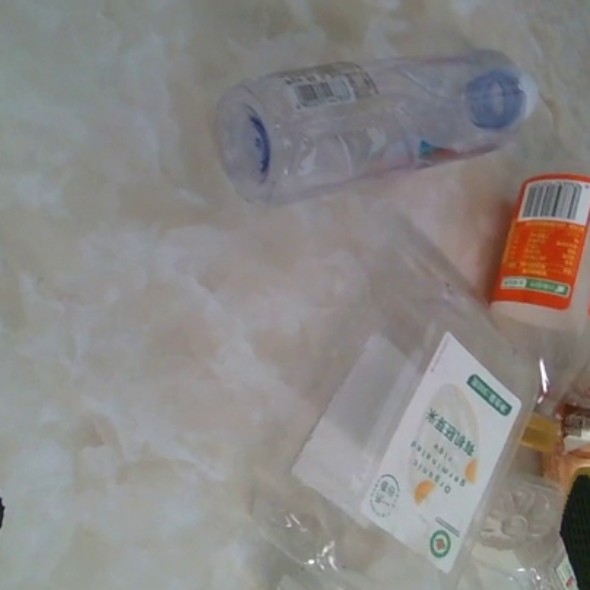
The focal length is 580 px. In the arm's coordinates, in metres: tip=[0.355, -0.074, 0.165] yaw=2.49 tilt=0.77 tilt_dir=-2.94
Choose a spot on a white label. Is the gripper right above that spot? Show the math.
White label: pixel (428, 485)
Where the gripper would land: (67, 402)
Offset right in the picture: about 0.139 m
Offset up in the picture: about -0.037 m
Picture right, in the arm's axes = (cos(yaw), sin(yaw)) = (cos(2.49), sin(2.49)) = (-0.795, 0.606)
Picture up, in the arm's axes = (-sin(yaw), cos(yaw)) = (-0.606, -0.795)
Move = offset right * picture right + offset up * picture up = 0.139 * (-0.795, 0.606) + (-0.037) * (-0.606, -0.795) = (-0.088, 0.114) m
New position = tip + move = (0.355, -0.074) + (-0.088, 0.114) = (0.267, 0.040) m
Length of the move = sqrt((-0.088)^2 + 0.114^2) = 0.144 m
Lined up (within 0.02 m)? 0.144 >= 0.02, so no
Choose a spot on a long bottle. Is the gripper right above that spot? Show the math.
Long bottle: pixel (303, 132)
Where the gripper would land: (67, 402)
Offset right in the picture: about 0.072 m
Offset up in the picture: about 0.105 m
Picture right, in the arm's axes = (cos(yaw), sin(yaw)) = (cos(2.49), sin(2.49)) = (-0.795, 0.606)
Picture up, in the arm's axes = (-sin(yaw), cos(yaw)) = (-0.606, -0.795)
Move = offset right * picture right + offset up * picture up = 0.072 * (-0.795, 0.606) + 0.105 * (-0.606, -0.795) = (-0.121, -0.040) m
New position = tip + move = (0.355, -0.074) + (-0.121, -0.040) = (0.234, -0.114) m
Length of the move = sqrt((-0.121)^2 + (-0.040)^2) = 0.127 m
Lined up (within 0.02 m)? 0.127 >= 0.02, so no
